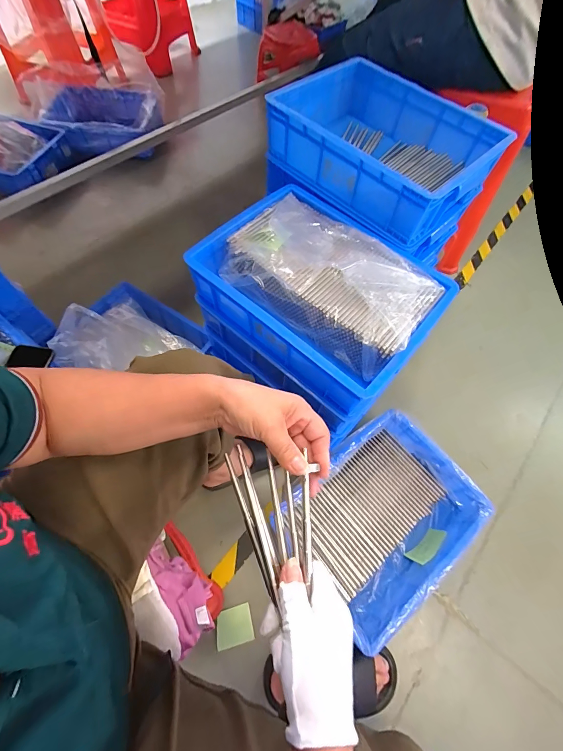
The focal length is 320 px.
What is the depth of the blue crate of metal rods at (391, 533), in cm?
72.9
